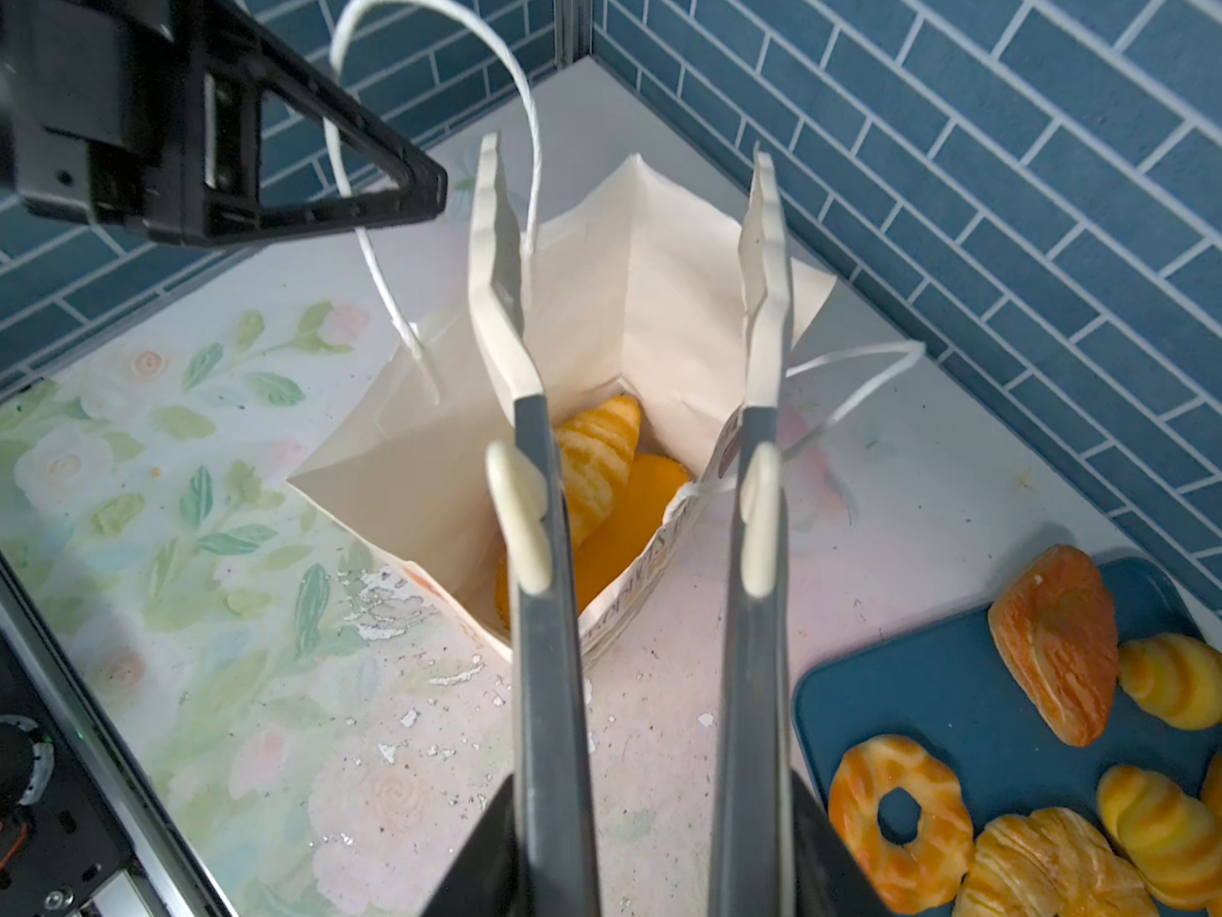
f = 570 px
If you stood opposite the camera facing the lens, which side is the dark blue rectangular plastic tray at x=928, y=688 on, left or right?
Answer: left
Mirror this picture across its horizontal midline: is the dark blue rectangular plastic tray at x=928, y=688 now left or right of centre?
Answer: right
